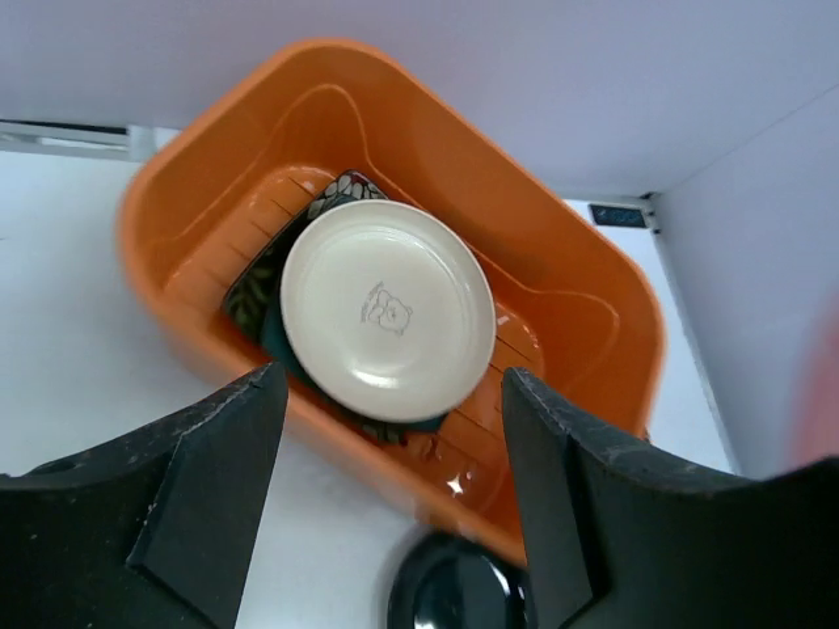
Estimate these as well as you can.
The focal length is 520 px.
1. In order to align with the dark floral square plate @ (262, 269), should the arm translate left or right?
It's left for the dark floral square plate @ (262, 269).
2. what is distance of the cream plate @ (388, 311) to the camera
It's 44.7 cm away.
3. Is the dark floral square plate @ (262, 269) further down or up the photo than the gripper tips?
The dark floral square plate @ (262, 269) is further up in the photo.
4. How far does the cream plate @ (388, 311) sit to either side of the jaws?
Looks like 1.4 cm left.
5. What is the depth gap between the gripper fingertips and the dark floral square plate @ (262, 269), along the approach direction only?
21.2 cm or so.
